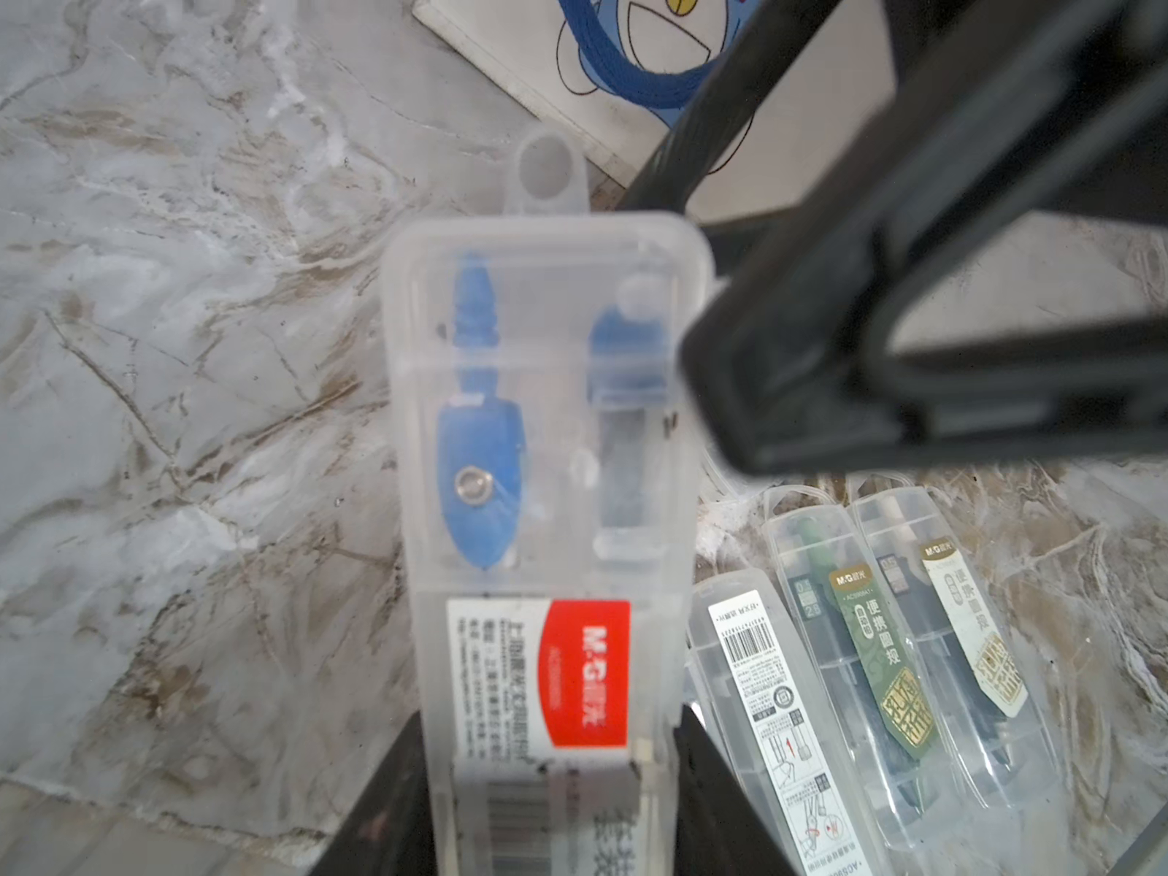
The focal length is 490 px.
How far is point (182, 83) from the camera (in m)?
0.270
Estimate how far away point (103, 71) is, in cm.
26.4
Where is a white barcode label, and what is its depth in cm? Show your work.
Pixel: (798, 771)
Endpoints: (761, 752), (814, 731)
Size in the image = sqrt((814 - 761)^2 + (752 - 731)^2) = 57 px
Physical size ≈ 2.3 cm
Depth = focal length * physical size / size in the image = 490 * 2.3 / 57 = 19.8 cm
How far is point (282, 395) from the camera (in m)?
0.222
